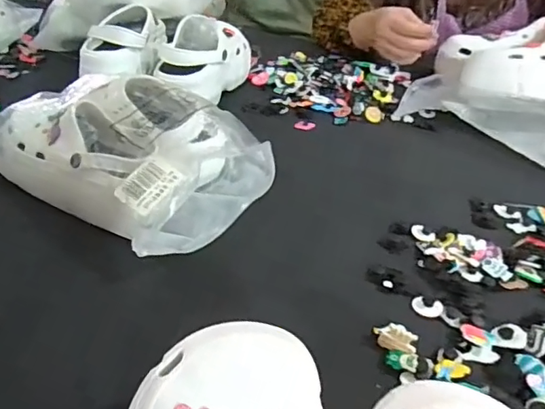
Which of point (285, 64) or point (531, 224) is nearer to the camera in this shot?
point (531, 224)

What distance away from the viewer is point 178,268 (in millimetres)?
535

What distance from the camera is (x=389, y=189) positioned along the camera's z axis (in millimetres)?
678

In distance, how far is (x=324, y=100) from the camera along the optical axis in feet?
2.706

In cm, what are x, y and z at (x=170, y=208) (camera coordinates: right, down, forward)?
(-9.6, 0.4, 46.9)

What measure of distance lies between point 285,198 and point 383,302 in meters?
0.210

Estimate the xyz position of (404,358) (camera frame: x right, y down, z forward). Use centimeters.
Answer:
(10.2, 12.3, 44.7)

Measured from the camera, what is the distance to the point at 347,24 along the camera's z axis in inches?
37.25

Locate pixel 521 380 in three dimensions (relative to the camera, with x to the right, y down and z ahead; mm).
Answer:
(185, 134, 447)

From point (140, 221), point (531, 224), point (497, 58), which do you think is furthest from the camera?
point (497, 58)

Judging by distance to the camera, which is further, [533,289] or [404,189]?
[404,189]

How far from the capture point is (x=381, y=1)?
1105 millimetres

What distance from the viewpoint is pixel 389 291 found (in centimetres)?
51.7

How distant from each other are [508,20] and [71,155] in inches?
36.83

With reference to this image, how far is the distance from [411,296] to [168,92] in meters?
0.323

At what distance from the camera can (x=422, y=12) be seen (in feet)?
3.662

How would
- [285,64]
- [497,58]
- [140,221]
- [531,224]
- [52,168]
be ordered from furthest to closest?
[285,64] → [497,58] → [531,224] → [52,168] → [140,221]

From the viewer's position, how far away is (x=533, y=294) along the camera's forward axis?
53.9 centimetres

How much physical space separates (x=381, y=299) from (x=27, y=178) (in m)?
0.394

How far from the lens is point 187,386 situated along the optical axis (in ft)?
0.932

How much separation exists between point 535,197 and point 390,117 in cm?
23.2

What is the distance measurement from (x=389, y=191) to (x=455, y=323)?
8.64 inches
